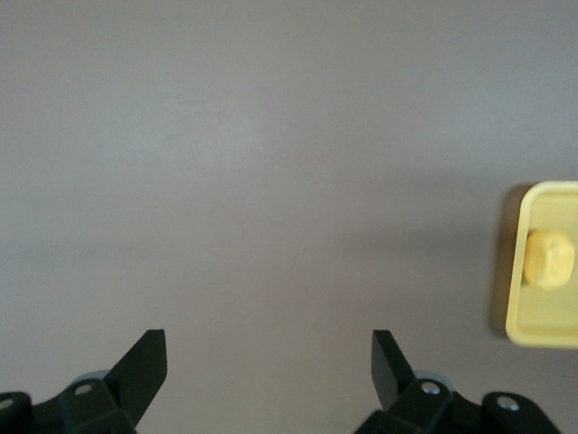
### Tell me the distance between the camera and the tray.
Around 548 mm

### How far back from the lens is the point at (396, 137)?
Around 543 mm

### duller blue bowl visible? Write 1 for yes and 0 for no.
0

